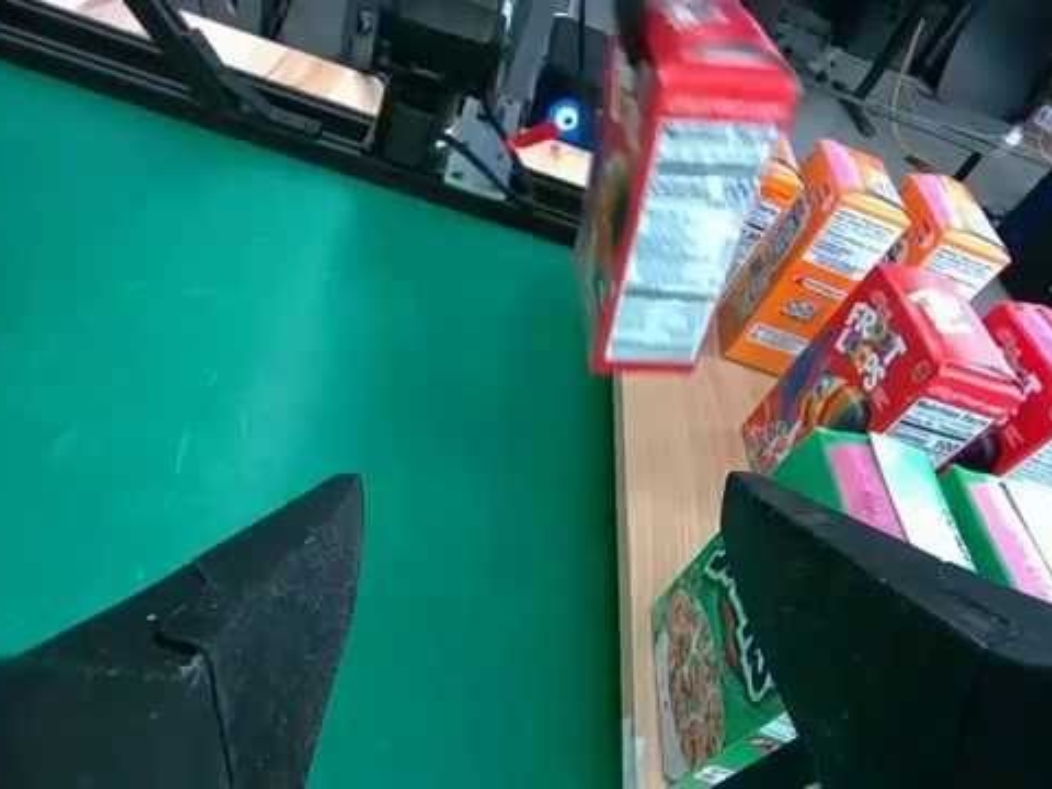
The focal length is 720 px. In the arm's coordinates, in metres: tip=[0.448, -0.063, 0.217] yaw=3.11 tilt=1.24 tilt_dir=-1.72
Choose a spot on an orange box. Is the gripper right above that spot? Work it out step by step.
Orange box: at (836, 233)
Going straight down, the gripper lands: below the image
Error right in the image ≈ 0.190 m
Error up in the image ≈ 0.266 m
Image right, in the arm's axes = (cos(yaw), sin(yaw)) = (cos(3.11), sin(3.11)) = (-1.000, 0.032)
Image up, in the arm's axes = (-sin(yaw), cos(yaw)) = (-0.032, -1.000)
Move = error right · image right + error up · image up = 0.190 · (-1.000, 0.032) + 0.266 · (-0.032, -1.000) = (-0.199, -0.260) m
Target = tip + move = (0.448, -0.063) + (-0.199, -0.260) = (0.249, -0.323) m
Length of the move = √((-0.199)² + (-0.260)²) = 0.327 m
Lined up (within 0.02 m)? 0.327 ≥ 0.02, so no
